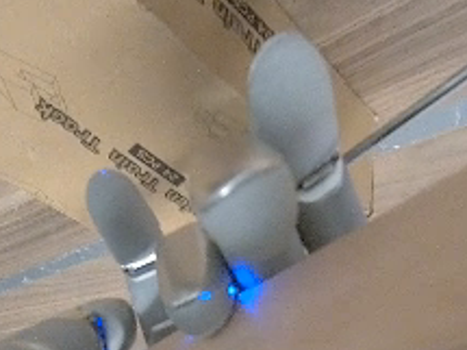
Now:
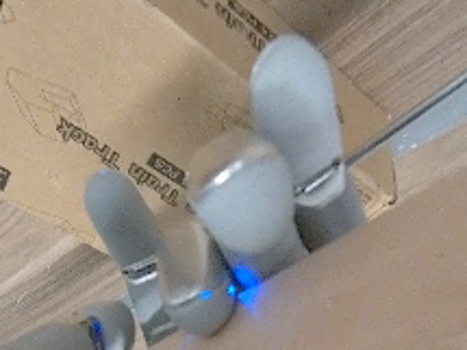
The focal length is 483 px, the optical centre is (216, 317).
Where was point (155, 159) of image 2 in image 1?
[138, 149]
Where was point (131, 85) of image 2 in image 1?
[118, 80]
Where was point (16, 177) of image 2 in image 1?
out of view
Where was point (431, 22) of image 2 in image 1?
[430, 36]
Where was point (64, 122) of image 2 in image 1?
[43, 103]
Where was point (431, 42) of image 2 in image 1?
[427, 54]
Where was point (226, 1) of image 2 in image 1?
out of view
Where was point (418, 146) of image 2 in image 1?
[400, 148]
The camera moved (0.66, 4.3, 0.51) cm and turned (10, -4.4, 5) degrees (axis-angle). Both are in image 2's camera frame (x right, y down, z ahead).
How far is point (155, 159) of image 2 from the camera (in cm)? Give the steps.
In image 1: (138, 149)
Lens distortion: small, but non-square pixels can throw off triangulation
Depth by eye ≈ 24.5 cm
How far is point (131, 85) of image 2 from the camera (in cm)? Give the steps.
In image 1: (118, 80)
Lens distortion: small, but non-square pixels can throw off triangulation
Depth by eye ≈ 21.6 cm
